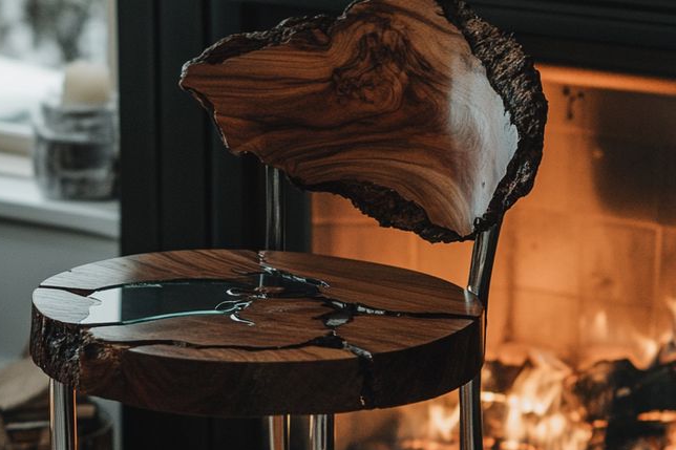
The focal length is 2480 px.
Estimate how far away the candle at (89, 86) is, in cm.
394.9
